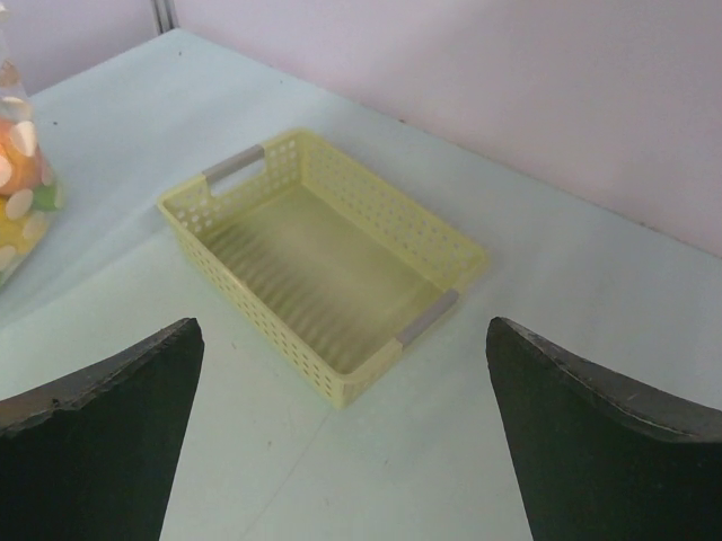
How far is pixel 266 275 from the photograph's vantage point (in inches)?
21.46

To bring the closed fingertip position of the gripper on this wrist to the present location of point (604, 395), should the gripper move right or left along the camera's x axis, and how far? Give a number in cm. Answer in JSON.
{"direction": "right", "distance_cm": 4.9}

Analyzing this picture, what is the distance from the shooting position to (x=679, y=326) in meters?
0.557

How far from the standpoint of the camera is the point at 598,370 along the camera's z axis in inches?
4.02

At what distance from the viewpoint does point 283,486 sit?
0.409m

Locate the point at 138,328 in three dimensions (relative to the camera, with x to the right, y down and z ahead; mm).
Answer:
(-230, 60, 490)

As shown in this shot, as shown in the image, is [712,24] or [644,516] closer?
[644,516]

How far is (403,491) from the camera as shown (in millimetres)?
416

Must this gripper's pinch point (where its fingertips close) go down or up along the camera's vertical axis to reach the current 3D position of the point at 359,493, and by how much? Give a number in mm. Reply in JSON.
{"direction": "down", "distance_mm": 172}

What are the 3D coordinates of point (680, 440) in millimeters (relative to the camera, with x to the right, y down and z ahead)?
(42, 22, 65)

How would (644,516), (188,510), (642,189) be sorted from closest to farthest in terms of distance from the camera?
(644,516), (188,510), (642,189)

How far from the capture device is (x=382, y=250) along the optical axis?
583 mm

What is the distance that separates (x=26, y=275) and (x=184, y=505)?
318 millimetres

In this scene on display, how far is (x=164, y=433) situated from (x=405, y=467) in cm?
35.0

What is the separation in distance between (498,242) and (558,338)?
0.144 meters

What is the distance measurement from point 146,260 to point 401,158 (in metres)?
0.373

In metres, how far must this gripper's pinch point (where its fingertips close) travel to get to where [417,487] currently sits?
0.323

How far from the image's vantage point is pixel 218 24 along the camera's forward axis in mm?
848

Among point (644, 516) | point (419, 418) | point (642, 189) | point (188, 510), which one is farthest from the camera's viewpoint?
point (642, 189)

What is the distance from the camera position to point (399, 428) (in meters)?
0.450

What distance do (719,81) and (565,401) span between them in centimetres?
60.3

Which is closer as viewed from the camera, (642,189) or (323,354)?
(323,354)

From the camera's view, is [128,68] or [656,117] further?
[128,68]

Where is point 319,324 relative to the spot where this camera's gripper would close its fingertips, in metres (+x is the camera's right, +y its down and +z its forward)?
(-0.039, 0.039, 0.362)

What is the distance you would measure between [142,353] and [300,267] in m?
0.449

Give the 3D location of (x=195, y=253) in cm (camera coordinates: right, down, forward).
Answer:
(-17.0, -1.8, 49.2)

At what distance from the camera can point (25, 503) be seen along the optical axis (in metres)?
0.066
